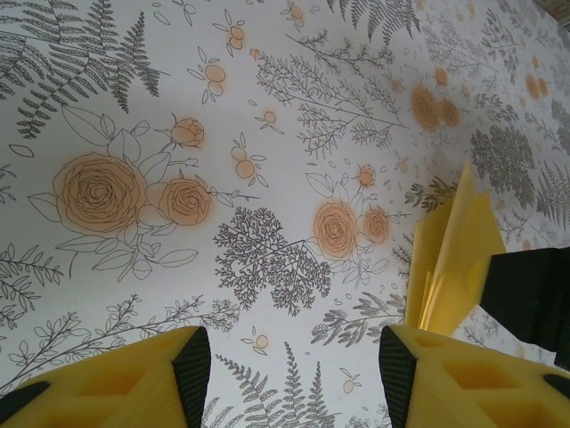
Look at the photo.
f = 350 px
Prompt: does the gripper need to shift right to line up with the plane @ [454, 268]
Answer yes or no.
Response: yes

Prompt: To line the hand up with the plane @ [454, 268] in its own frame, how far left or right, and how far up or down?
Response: Go 125 millimeters to the right and 80 millimeters down.

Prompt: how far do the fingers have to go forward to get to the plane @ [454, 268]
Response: 150 millimeters ahead.

